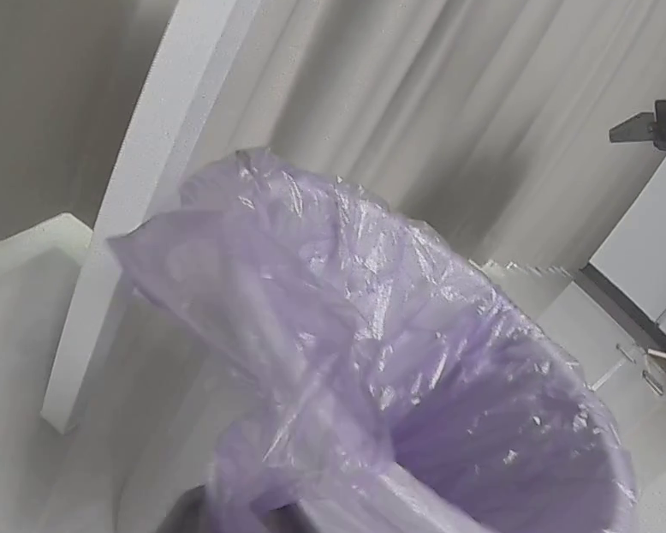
How far away from the viewer does the spot at (x=326, y=246) sit? Round it.

About 23 cm.

From the camera, how far is the spot at (x=56, y=500)? Round it.

About 24 cm.

The spot at (x=38, y=11) is it farther from camera than the spot at (x=56, y=218)? Yes or no?

No.

What's the z-distance of the spot at (x=72, y=192) from the camera? Round it.

About 42 cm.

